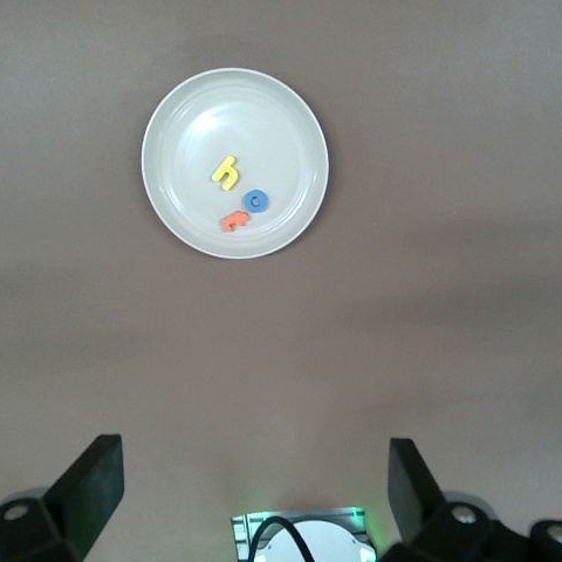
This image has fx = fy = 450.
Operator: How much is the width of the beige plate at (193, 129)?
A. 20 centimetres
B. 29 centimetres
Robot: A
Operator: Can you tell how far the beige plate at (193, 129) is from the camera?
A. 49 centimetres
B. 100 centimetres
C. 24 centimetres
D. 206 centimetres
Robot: A
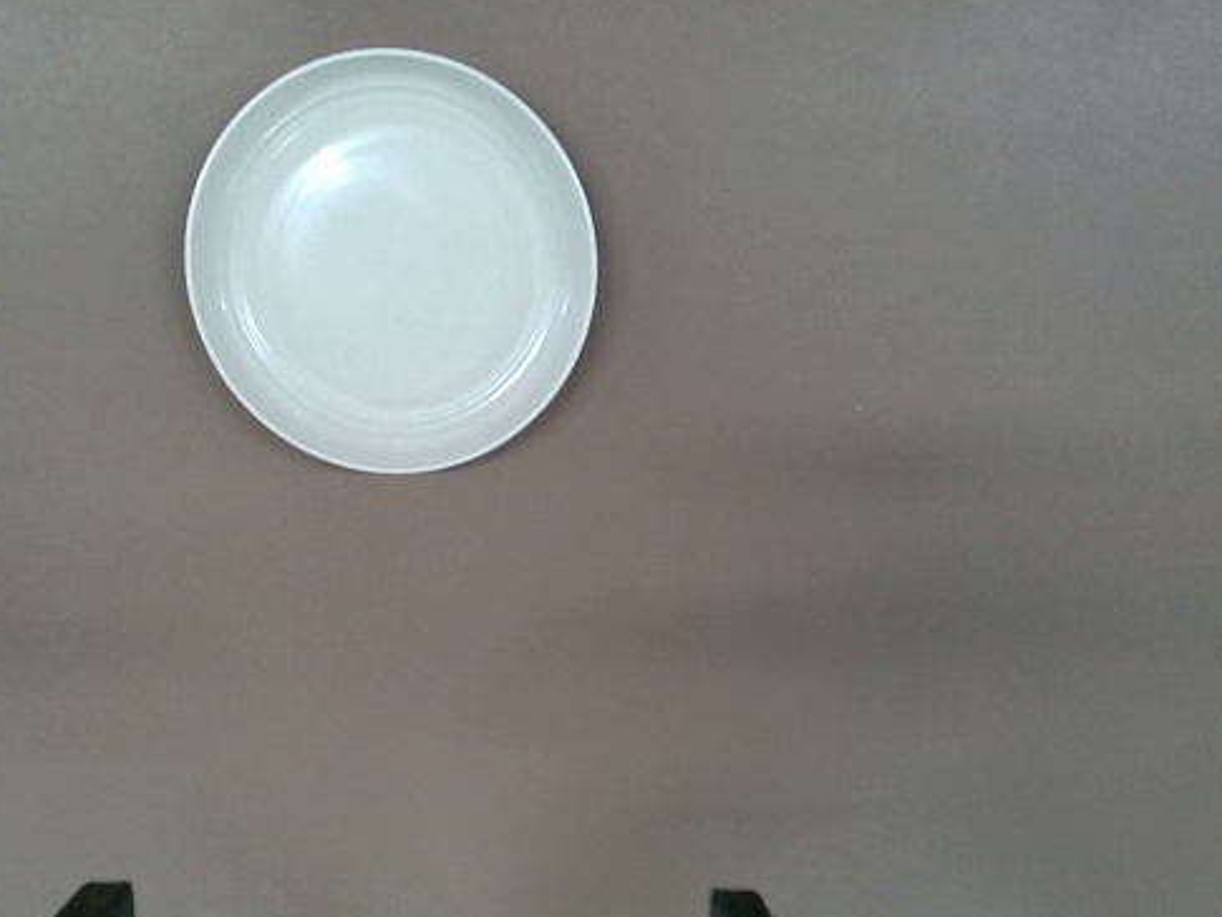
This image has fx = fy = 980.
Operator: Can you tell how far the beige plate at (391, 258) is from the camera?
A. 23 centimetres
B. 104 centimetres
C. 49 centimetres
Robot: C
